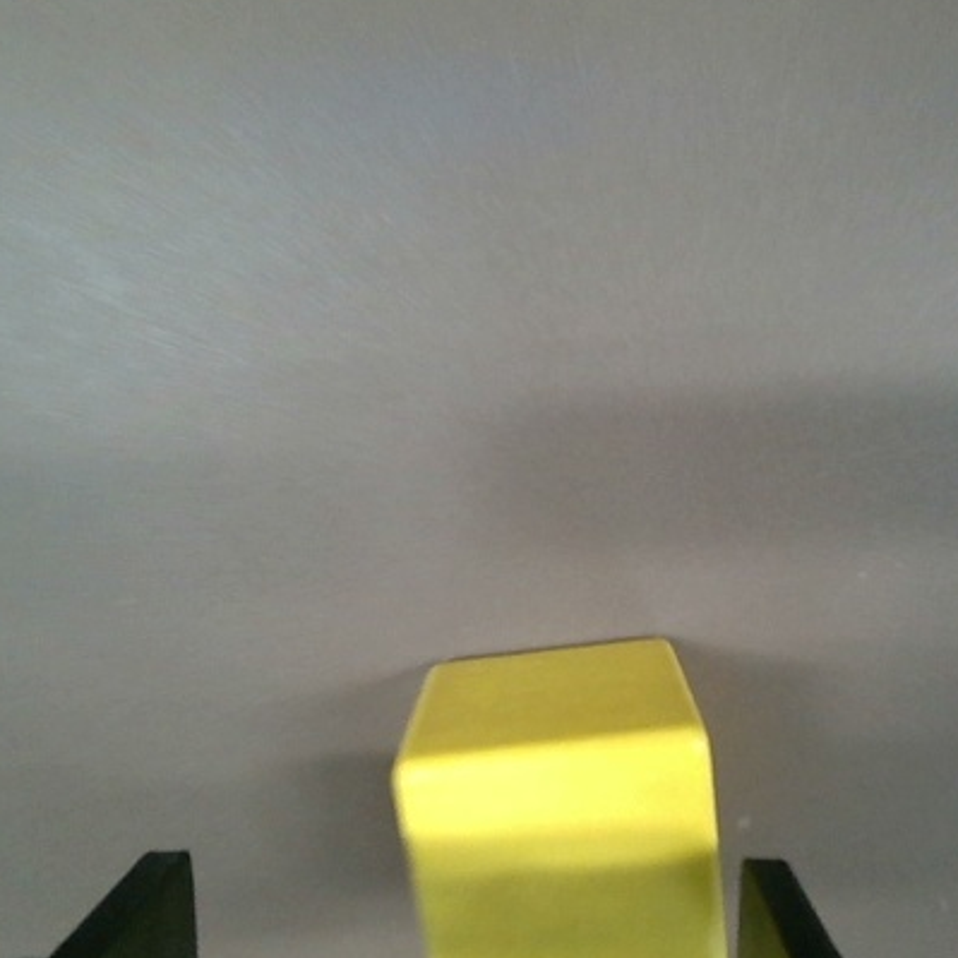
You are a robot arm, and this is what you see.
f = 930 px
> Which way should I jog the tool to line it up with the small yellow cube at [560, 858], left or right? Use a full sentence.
To grasp the small yellow cube at [560, 858], the jaws have to slide right.
